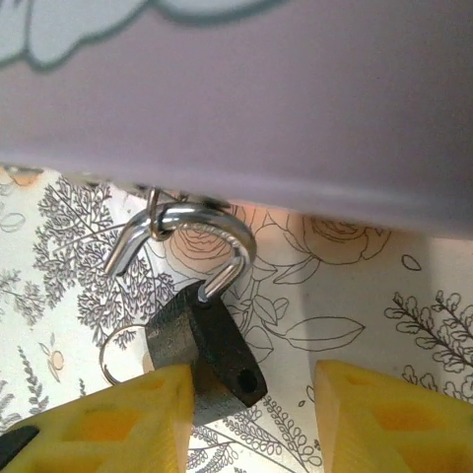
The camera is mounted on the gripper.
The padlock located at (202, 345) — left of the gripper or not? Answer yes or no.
Yes
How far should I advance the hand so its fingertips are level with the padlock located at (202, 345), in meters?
Approximately 0.007 meters.
